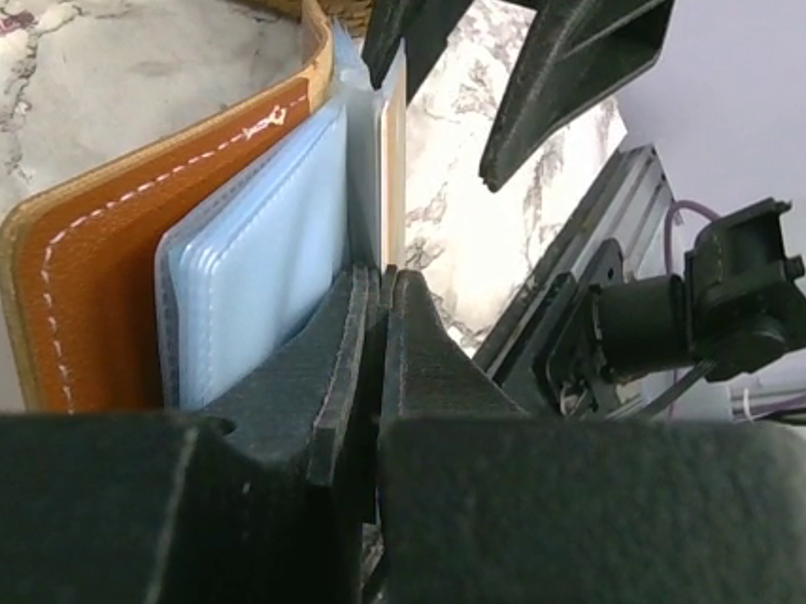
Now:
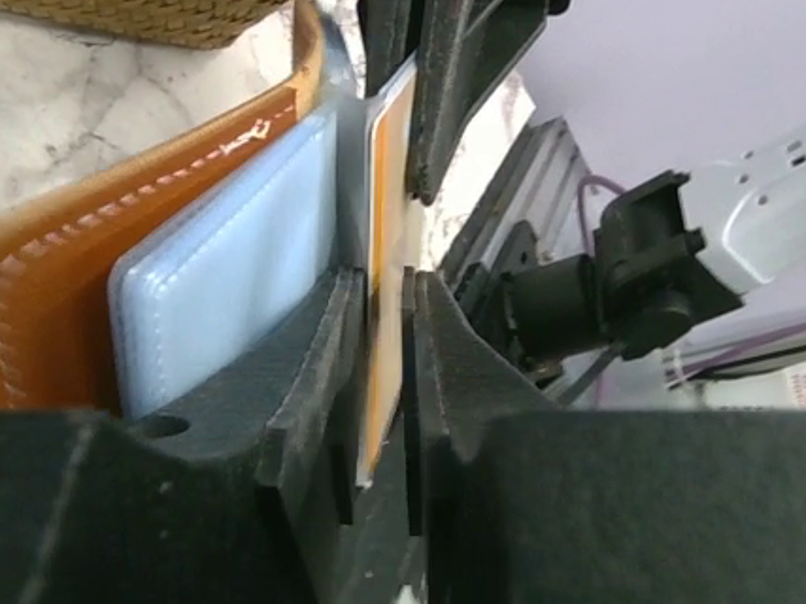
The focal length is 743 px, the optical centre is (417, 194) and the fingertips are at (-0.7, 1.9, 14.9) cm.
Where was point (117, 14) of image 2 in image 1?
out of view
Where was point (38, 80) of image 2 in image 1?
[218, 46]
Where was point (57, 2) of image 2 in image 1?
out of view
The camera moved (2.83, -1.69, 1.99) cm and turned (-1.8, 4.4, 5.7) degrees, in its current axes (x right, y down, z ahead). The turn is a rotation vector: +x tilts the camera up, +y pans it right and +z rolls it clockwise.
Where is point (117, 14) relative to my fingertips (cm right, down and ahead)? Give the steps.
Match in image 1: out of view, so can't triangulate
Depth by eye ≈ 26.6 cm
Right of the camera = (x - centre x) * depth / focal length = (117 - 417) * 26.6 / 743 = -10.7 cm
Down from the camera = (y - centre y) * depth / focal length = (14 - 194) * 26.6 / 743 = -6.4 cm
From the fingertips = (right, down, depth) - fingertips = (-10.7, -6.4, 26.6) - (-0.7, 1.9, 14.9) = (-10.0, -8.3, 11.7) cm
Between the fingers? no
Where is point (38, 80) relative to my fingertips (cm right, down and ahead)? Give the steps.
Match in image 1: (218, 46)
Lens distortion: small
Corrected for the turn = (218, 46) rotated by (1.8, -4.4, -5.7) degrees = (139, 42)
Parallax in x = 139 - 38 = 101 px
Pixels from centre = 139 - 417 = -278 px
Depth = (focal length * move right - pixels from centre * move ahead) / parallax = (743 * 2.83 - (-278) * 1.99) / 101 = (2102.69 - (-553.22)) / 101 = 2655.91 / 101 = 26.3 cm
Right of the camera ≈ -13.6 cm
Down from the camera ≈ -4.1 cm
From the fingertips = (right, down, depth) - fingertips = (-13.6, -4.1, 26.3) - (-0.7, 1.9, 14.9) = (-12.9, -6.0, 11.4) cm
Between the fingers? no
